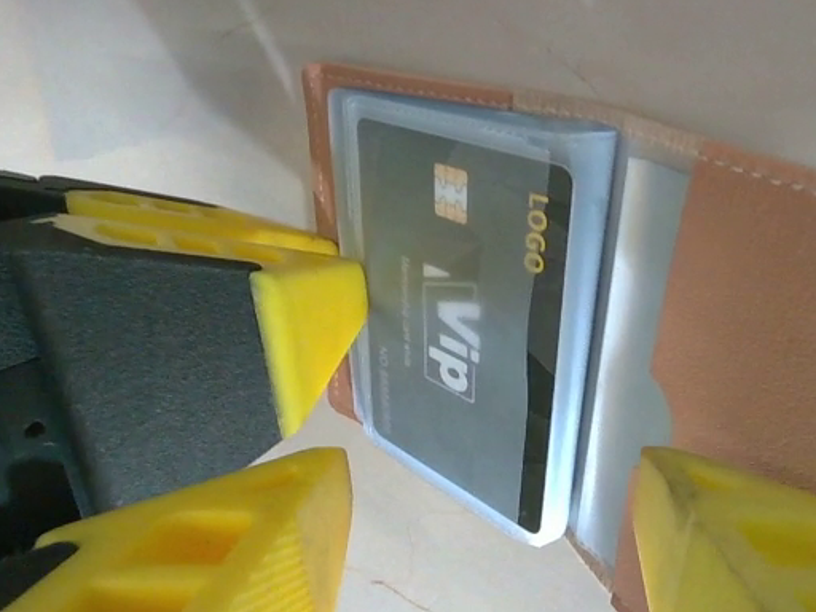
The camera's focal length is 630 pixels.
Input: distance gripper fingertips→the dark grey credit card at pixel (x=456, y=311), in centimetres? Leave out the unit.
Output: 4.5
